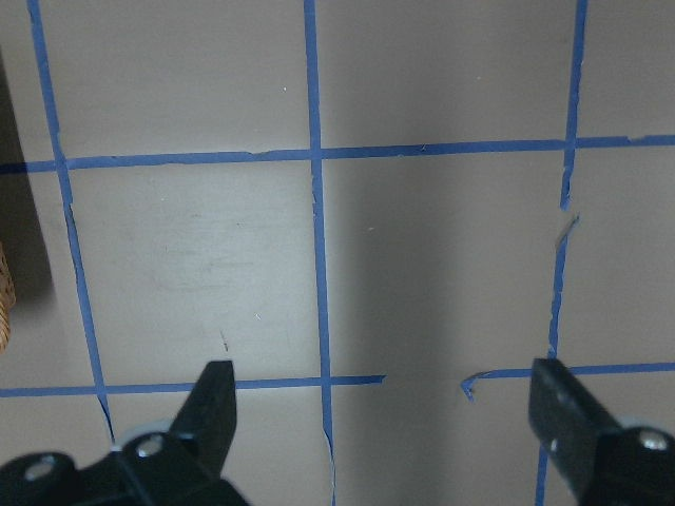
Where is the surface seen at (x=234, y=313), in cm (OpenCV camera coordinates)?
(-10.7, 5.9, 49.5)

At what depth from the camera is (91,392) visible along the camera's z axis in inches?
20.29

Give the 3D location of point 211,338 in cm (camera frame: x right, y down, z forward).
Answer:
(-13.2, 8.6, 50.2)

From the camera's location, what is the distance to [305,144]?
456 millimetres

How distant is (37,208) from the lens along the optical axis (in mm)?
468

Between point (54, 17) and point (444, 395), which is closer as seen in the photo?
point (54, 17)

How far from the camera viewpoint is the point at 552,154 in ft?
1.510

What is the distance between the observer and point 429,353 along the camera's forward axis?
0.505 m

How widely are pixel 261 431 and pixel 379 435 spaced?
0.128 meters

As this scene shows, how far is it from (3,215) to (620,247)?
0.600 m

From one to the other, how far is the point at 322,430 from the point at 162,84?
38.1 cm

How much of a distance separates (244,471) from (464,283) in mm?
317

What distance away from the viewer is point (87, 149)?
45.5cm

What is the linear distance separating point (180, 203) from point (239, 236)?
0.064 m

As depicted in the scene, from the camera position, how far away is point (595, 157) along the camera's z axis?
1.513 ft

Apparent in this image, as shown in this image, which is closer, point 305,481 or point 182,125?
point 182,125

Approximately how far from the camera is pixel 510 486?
0.545 meters

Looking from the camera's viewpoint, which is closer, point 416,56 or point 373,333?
point 416,56

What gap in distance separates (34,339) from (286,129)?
33.7 cm

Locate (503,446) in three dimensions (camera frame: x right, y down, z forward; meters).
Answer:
(0.178, 0.208, 0.532)

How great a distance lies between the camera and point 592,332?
0.500 m
